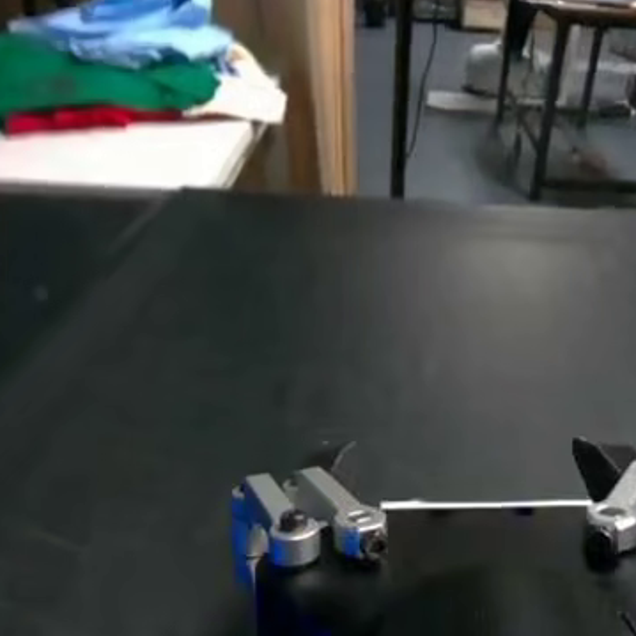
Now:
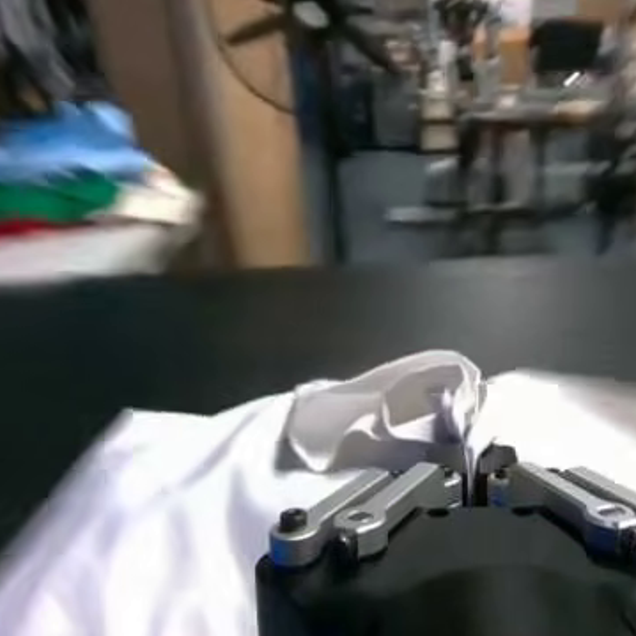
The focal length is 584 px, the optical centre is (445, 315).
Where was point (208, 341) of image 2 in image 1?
[357, 292]
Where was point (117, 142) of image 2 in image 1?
[201, 17]
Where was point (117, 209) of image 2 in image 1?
[207, 101]
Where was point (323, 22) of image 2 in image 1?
out of view
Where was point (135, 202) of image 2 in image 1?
[223, 93]
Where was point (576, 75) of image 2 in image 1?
out of view
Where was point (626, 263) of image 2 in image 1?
out of view
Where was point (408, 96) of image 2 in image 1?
out of view
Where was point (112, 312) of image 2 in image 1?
[241, 242]
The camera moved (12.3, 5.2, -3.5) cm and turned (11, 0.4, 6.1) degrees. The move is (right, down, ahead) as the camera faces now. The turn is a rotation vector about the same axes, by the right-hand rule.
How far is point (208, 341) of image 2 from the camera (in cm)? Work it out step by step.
In image 1: (357, 292)
Lens distortion: small
Corrected for the turn = (357, 292) rotated by (-11, -0.4, -6.1) degrees = (356, 415)
Disparity in x = 356 − 208 = 148 px
Pixels from centre = 356 − 445 = -89 px
Depth = (focal length × move right − pixels from centre × move ahead) / disparity = (584 × 12.3 − (-89) × (-3.5)) / 148 = (7183.2 − 311.5) / 148 = 6871.7 / 148 = 46.4 cm
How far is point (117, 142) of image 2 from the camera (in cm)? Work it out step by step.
In image 1: (201, 17)
Lens distortion: small
Corrected for the turn = (201, 17) rotated by (-11, -0.4, -6.1) degrees = (191, 171)
Disparity in x = 191 − 117 = 74 px
Pixels from centre = 191 − 445 = -254 px
Depth = (focal length × move right − pixels from centre × move ahead) / disparity = (584 × 12.3 − (-254) × (-3.5)) / 74 = (7183.2 − 889) / 74 = 6294.2 / 74 = 85.1 cm
